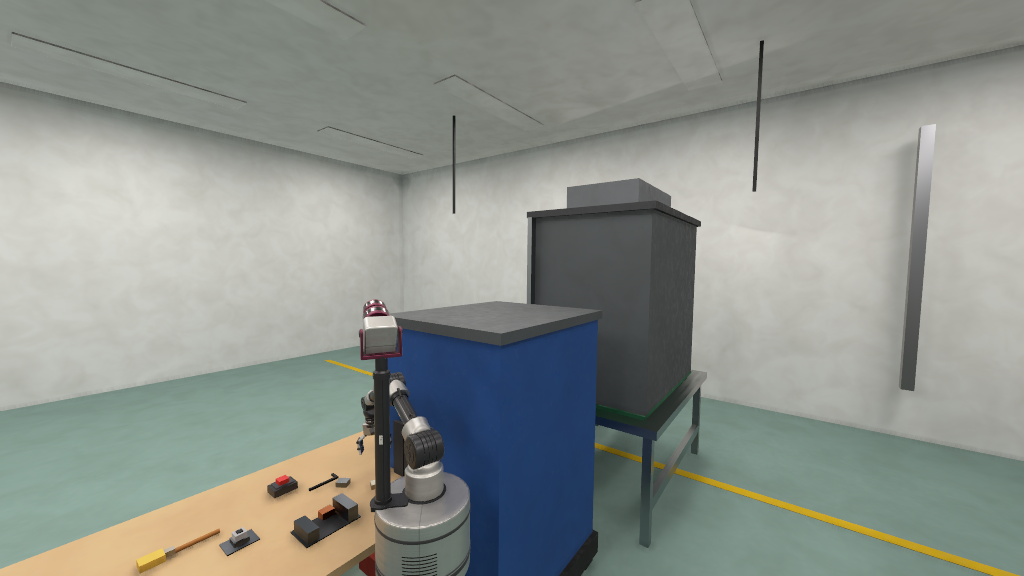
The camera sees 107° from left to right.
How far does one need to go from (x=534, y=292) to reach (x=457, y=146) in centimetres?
478.6

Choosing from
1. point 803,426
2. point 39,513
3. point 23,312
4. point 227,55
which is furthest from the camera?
point 23,312

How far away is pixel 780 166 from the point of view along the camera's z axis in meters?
4.75

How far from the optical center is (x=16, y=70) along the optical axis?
4279 mm

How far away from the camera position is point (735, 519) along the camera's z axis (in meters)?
2.81

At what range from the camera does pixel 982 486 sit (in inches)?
128.69

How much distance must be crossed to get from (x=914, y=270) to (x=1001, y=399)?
58.87 inches

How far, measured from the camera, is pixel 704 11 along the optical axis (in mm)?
3167

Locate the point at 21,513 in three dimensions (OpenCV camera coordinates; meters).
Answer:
(-3.627, 1.668, 2.800)

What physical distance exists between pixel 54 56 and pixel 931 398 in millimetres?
9930

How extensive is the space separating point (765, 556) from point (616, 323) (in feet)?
5.77

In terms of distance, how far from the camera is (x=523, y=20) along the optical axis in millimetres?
3308

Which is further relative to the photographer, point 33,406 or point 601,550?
point 33,406

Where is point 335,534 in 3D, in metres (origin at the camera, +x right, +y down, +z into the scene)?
(-0.721, 1.007, 1.547)

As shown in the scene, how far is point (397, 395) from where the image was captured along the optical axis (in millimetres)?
1559

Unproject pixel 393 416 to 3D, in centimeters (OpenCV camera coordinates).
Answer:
(-63.3, 68.6, 202.2)

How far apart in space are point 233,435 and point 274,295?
3608 millimetres

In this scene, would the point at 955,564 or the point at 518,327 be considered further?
the point at 955,564

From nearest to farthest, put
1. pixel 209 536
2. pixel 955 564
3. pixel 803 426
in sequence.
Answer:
pixel 209 536 → pixel 955 564 → pixel 803 426

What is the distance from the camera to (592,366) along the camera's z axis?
229.4 cm

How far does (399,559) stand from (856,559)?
298.1cm

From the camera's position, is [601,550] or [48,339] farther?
[48,339]

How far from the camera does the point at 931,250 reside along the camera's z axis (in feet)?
13.15
